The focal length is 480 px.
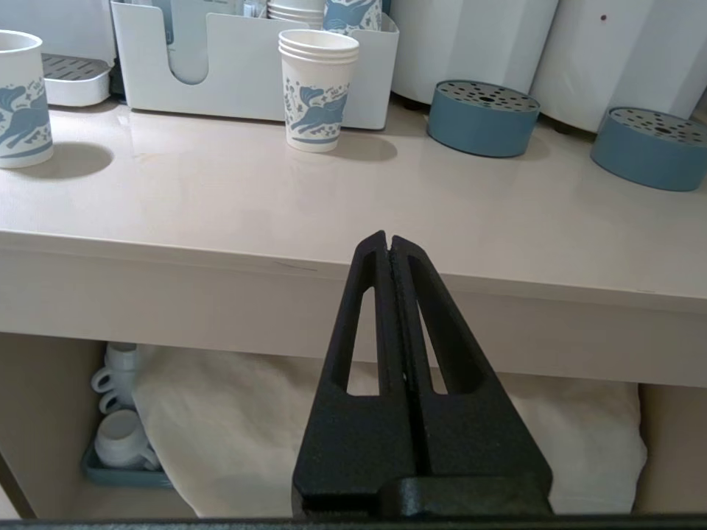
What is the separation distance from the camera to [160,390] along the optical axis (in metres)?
0.622

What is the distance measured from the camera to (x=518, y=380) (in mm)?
627

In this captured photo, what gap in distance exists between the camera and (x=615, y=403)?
2.194ft

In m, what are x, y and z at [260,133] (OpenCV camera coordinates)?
(-0.097, -0.138, 0.503)

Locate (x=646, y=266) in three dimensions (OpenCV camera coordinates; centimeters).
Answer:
(23.2, 0.1, 38.0)

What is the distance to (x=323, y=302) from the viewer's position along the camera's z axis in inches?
13.94

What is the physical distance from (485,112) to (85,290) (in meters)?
0.408

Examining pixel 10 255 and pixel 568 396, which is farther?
pixel 568 396

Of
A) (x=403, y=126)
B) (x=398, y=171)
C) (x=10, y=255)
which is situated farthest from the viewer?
(x=403, y=126)

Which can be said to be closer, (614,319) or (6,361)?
(614,319)

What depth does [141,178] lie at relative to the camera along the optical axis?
0.395 meters

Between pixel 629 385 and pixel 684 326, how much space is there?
14.42 inches

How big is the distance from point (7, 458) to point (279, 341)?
0.356m

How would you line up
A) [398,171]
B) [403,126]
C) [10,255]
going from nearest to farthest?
[10,255]
[398,171]
[403,126]

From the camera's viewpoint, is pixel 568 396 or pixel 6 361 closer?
pixel 6 361

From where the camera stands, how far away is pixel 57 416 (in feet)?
1.926

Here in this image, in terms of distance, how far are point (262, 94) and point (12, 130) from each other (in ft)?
0.762

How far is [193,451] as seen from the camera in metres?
0.622

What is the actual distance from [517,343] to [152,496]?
0.574m

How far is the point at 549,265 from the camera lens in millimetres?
364

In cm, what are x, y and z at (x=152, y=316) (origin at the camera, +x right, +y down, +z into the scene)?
(-15.5, 4.0, 36.7)

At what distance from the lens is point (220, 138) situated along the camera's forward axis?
18.88 inches

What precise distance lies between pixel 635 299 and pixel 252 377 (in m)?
0.460
